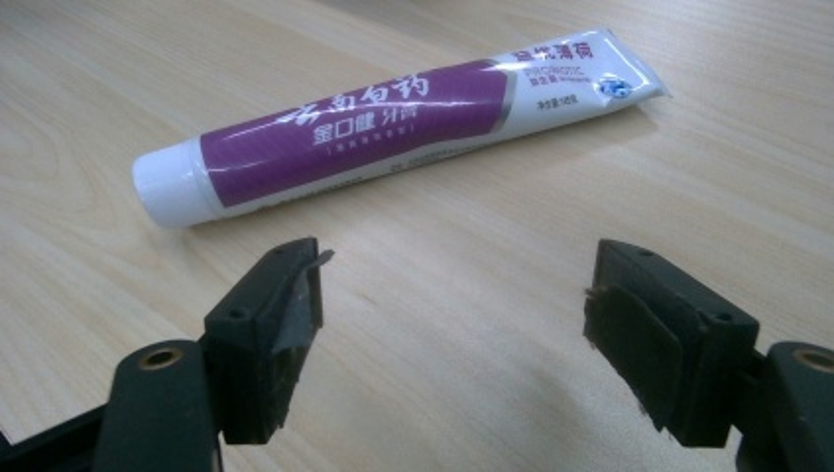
Input: In the real world, how wide is the toothpaste tube (millimeters)?
Output: 31 mm
Input: Depth reading at the toothpaste tube (millimeters)?
Output: 148 mm
Input: How long is the toothpaste tube, measured along its longest visible side (millimeters)?
Output: 190 mm
